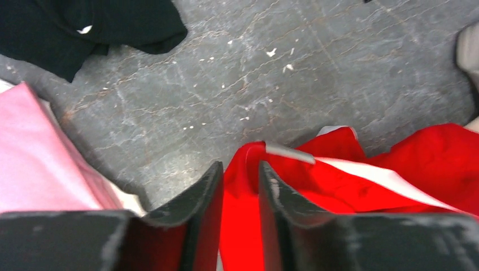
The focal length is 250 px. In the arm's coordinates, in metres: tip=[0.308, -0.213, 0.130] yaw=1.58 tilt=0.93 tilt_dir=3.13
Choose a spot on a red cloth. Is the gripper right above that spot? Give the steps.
Red cloth: at (433, 159)
Spot straight below the gripper: (238, 158)
Error right in the picture ≈ 0.150 m
Error up in the picture ≈ 0.002 m
Picture right, in the arm's axes = (cos(yaw), sin(yaw)) = (cos(1.58), sin(1.58)) = (-0.009, 1.000)
Picture up, in the arm's axes = (-sin(yaw), cos(yaw)) = (-1.000, -0.009)
Move = error right × picture right + error up × picture up = 0.150 × (-0.009, 1.000) + 0.002 × (-1.000, -0.009) = (-0.003, 0.150) m
Goal = tip + move = (0.308, -0.213) + (-0.003, 0.150) = (0.305, -0.063) m
Length of the move = √((-0.003)² + 0.150²) = 0.150 m
Lined up (within 0.02 m)? 0.150 ≥ 0.02, so no
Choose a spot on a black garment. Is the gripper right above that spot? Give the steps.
Black garment: at (140, 23)
Spot straight below the gripper: (238, 158)
Error right in the picture ≈ -0.093 m
Error up in the picture ≈ 0.130 m
Picture right, in the arm's axes = (cos(yaw), sin(yaw)) = (cos(1.58), sin(1.58)) = (-0.009, 1.000)
Picture up, in the arm's axes = (-sin(yaw), cos(yaw)) = (-1.000, -0.009)
Move = error right × picture right + error up × picture up = -0.093 × (-0.009, 1.000) + 0.130 × (-1.000, -0.009) = (-0.129, -0.094) m
Goal = tip + move = (0.308, -0.213) + (-0.129, -0.094) = (0.179, -0.307) m
Length of the move = √((-0.129)² + (-0.094)²) = 0.160 m
Lined up (within 0.02 m)? 0.160 ≥ 0.02, so no
